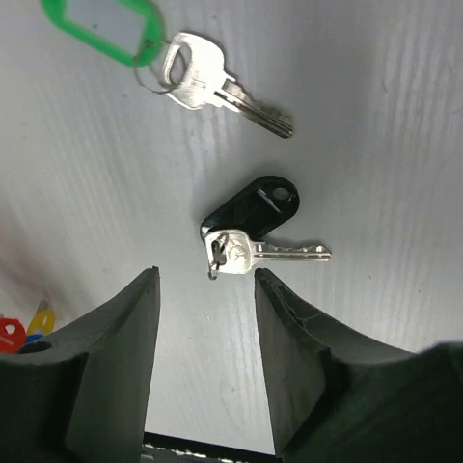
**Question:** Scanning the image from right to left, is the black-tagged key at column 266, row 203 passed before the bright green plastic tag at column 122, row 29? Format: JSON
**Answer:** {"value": "yes"}

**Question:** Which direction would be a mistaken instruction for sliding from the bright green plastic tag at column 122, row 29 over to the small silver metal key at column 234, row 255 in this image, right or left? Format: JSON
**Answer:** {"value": "left"}

